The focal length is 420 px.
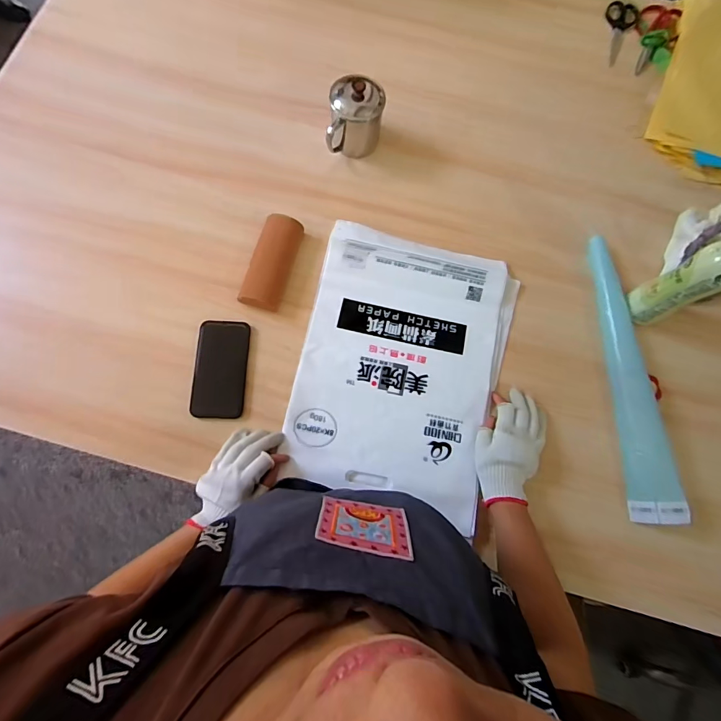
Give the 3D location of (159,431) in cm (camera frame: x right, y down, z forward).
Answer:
(-29.8, 10.5, 61.7)

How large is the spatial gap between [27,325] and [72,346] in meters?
0.083

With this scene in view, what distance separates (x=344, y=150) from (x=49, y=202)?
506 millimetres

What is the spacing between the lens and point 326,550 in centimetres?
32.3

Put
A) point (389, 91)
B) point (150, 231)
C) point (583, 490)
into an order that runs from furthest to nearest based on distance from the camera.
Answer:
point (389, 91)
point (150, 231)
point (583, 490)

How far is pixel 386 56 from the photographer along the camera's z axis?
783mm

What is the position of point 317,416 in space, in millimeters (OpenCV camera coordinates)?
(-65, 84, 626)

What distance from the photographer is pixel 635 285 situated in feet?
2.202

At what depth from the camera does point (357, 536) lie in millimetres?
346

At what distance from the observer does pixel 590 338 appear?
670 millimetres

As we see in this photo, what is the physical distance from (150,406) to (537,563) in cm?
58.2

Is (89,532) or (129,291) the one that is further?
(89,532)

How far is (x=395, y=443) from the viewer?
24.57 inches

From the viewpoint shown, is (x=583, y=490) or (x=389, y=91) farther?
(x=389, y=91)

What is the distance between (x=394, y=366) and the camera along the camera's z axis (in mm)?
649

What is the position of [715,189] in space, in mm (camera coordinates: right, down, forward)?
(668, -323, 784)

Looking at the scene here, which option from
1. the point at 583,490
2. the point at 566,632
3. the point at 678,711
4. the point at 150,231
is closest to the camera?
the point at 566,632

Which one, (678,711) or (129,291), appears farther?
(678,711)

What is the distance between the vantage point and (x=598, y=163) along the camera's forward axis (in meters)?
0.770

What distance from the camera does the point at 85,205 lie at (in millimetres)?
702

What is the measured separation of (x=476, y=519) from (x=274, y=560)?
0.379 meters

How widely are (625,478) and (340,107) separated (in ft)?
2.396

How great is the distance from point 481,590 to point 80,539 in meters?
1.414
